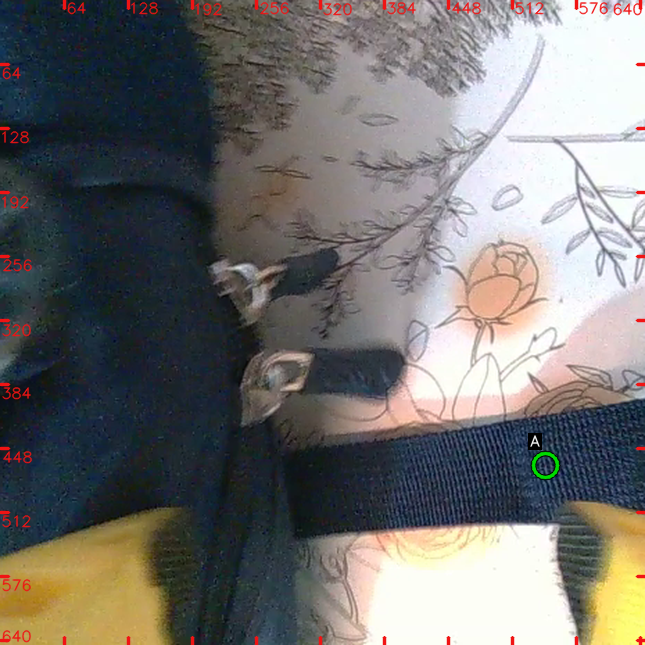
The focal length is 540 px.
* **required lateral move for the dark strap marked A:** right
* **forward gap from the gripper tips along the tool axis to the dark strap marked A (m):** 0.03
